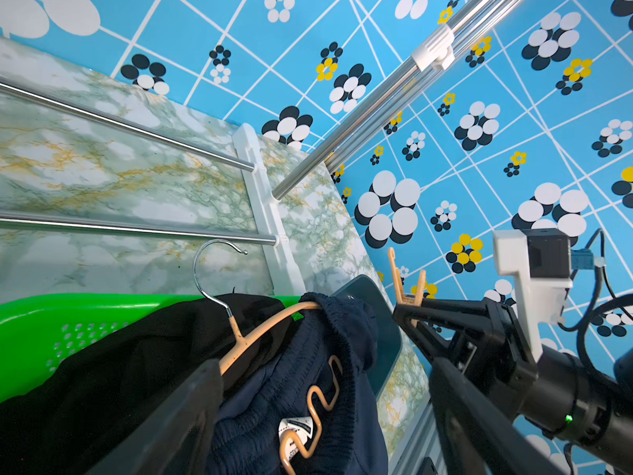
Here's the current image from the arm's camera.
**Pulling the green basket @ (x=24, y=333) to centre it in the picture: is the trailing edge its right or left side?
[a] right [b] left**
[b]

**If the robot shifts sideways to the camera's left, does it go toward or away from the green basket @ (x=24, y=333)?
[a] toward [b] away from**
[a]

